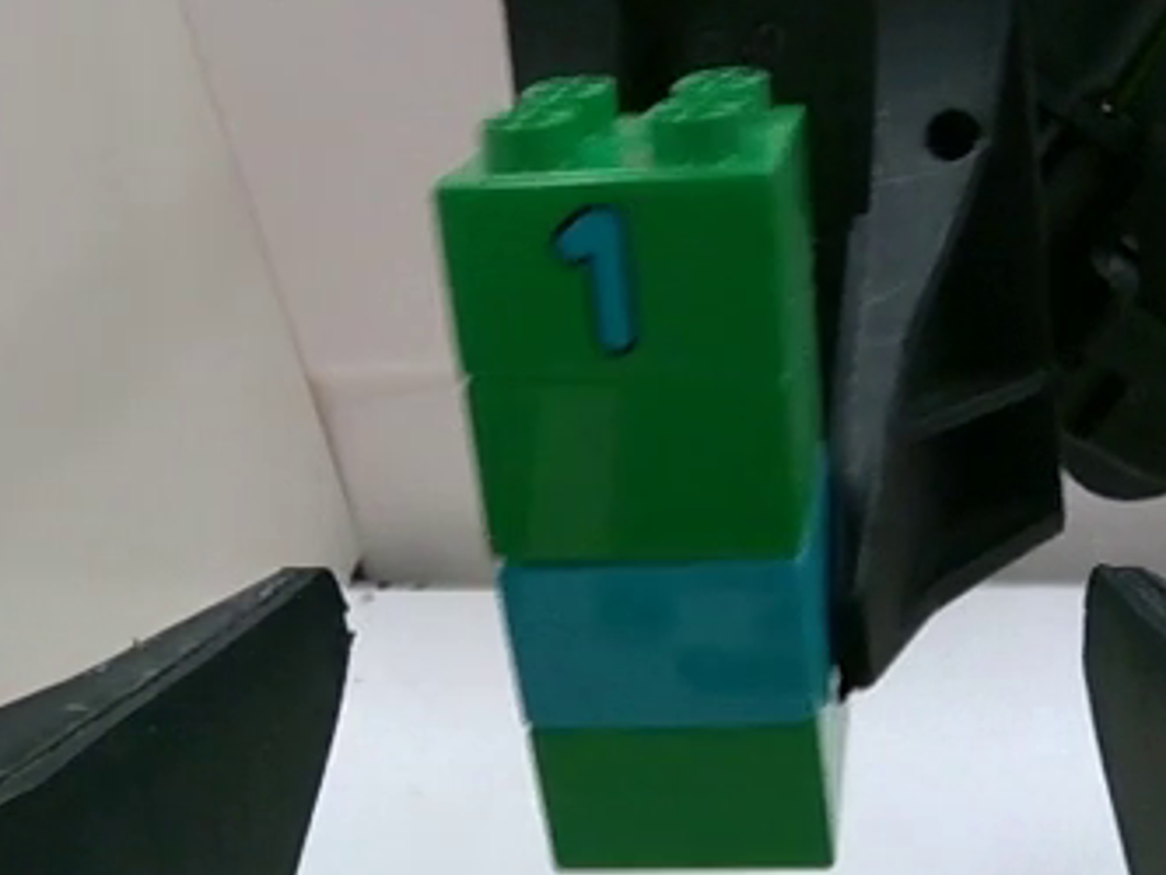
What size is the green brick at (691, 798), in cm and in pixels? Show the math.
Real size ~ 3.3 cm
Opposite edges: (542, 812), (839, 785)
Apparent size = sqrt((839 - 542)**2 + (812 - 785)**2) = 298 px
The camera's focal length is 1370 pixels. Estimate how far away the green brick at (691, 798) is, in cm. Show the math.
Depth = focal length * real size / apparent size = 1370 * 3.3 / 298 = 15.2 cm
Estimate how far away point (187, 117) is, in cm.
80.5
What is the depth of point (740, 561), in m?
0.137
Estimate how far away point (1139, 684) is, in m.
0.127
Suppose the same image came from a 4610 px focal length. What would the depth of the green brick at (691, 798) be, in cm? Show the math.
Depth = focal length * real size / apparent size = 4610 * 3.3 / 298 = 51.1 cm
